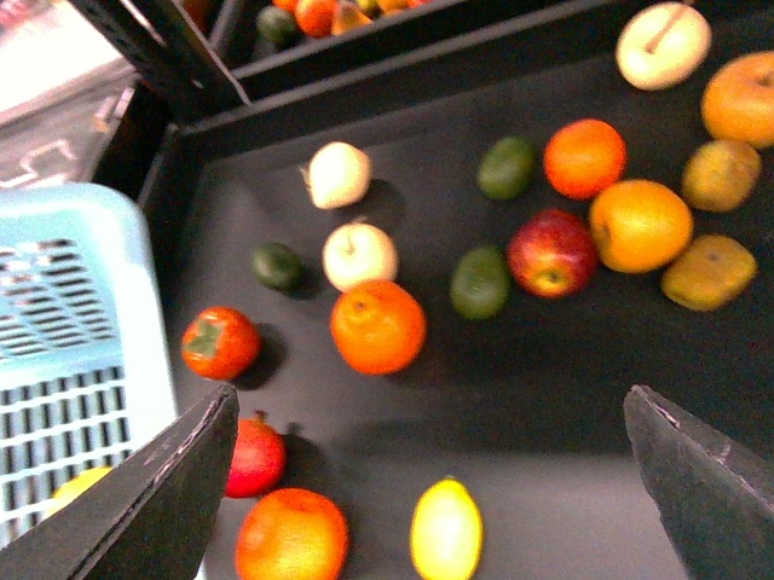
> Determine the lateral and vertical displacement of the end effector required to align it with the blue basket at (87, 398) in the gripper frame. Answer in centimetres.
Shift 26.7cm to the left and 21.3cm down.
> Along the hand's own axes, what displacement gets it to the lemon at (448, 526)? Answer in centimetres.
Measured from the fingertips in the tool frame, the lemon at (448, 526) lies 4.0cm to the right, 27.9cm down and 16.2cm forward.
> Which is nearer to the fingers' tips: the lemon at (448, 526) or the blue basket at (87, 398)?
Closer one's the lemon.
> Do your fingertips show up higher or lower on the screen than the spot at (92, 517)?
In the photo, the fingertips appear higher than the spot at (92, 517).
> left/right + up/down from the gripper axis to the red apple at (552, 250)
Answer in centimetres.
It's 14.1cm to the right and 11.5cm down in the gripper's frame.
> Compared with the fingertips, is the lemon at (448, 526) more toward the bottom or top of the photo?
The lemon at (448, 526) is closer to the bottom edge than the fingertips.
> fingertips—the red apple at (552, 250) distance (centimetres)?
37.4cm from the fingertips.
